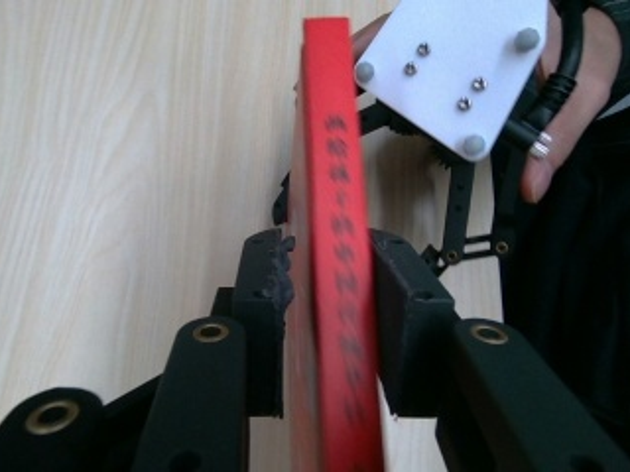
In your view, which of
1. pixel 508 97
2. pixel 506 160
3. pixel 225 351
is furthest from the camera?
pixel 506 160

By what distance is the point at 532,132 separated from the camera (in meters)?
0.176

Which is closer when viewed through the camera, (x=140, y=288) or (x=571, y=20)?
(x=571, y=20)

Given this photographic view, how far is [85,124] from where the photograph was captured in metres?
0.279

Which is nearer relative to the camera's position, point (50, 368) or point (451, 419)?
point (451, 419)

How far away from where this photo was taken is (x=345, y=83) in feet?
0.330

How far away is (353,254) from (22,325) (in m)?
0.240

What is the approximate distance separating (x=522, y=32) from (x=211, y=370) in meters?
0.135

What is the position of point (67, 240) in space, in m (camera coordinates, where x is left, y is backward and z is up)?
(0.154, -0.256, -0.003)

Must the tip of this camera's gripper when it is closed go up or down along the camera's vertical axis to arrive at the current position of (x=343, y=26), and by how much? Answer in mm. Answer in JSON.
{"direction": "up", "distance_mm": 60}

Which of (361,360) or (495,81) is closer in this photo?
(361,360)

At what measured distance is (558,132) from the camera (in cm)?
19.4

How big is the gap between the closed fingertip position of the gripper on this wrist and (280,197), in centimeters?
12.8

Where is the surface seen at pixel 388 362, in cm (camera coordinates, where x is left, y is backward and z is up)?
(-1.4, -8.3, -2.4)

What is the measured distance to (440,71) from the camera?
0.143 meters

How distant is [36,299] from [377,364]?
24.1 cm

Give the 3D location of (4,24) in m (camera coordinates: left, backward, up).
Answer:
(0.228, -0.297, 0.156)

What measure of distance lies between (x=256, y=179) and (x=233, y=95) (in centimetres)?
6.7

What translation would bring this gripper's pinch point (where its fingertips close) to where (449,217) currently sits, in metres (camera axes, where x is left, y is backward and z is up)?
(-0.062, -0.095, 0.016)

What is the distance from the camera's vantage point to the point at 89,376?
0.770ft

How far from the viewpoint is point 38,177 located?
10.46 inches

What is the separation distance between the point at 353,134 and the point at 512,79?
0.073 meters

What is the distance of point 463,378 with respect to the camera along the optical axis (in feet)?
0.221

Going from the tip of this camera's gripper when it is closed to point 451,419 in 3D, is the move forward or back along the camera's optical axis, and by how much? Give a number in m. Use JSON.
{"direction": "back", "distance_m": 0.039}

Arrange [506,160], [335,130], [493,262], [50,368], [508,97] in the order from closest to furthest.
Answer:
[335,130] < [508,97] < [506,160] < [50,368] < [493,262]

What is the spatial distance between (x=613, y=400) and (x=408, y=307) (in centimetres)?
28.6

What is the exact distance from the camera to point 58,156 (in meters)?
0.271
